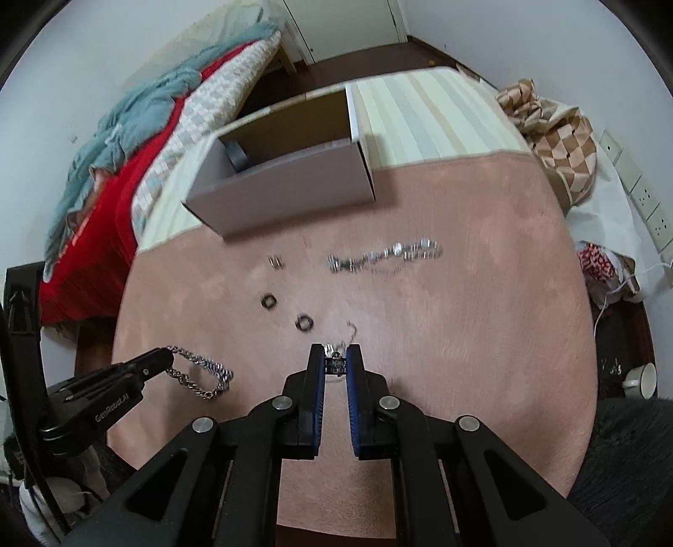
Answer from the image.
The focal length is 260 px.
(1) Could you estimate how far the open white box at (286, 185) is from the camera? Roughly is fine. Reply in plain English.
Solution: The range from the camera to the open white box at (286, 185) is 21cm.
(2) Give me the range from the camera to the point at (123, 307). Roughly is fine. Reply in plain English.
Solution: In camera coordinates, the point at (123, 307) has a depth of 31cm.
(3) Judging by depth only, is the point at (285, 404) nearer to the viewer than the small earring at (276, 261)? Answer yes or no.
Solution: yes
